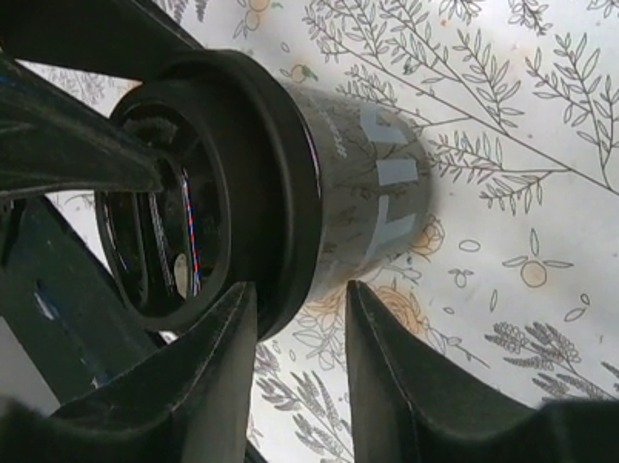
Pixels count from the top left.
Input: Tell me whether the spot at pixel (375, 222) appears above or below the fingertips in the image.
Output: above
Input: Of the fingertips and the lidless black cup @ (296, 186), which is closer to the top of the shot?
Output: the lidless black cup @ (296, 186)
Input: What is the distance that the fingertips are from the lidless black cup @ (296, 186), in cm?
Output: 2.7
